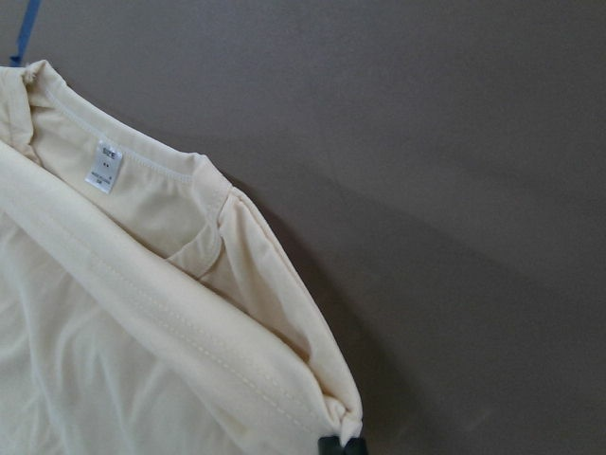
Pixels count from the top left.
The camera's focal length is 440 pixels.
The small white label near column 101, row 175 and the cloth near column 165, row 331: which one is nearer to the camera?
cloth
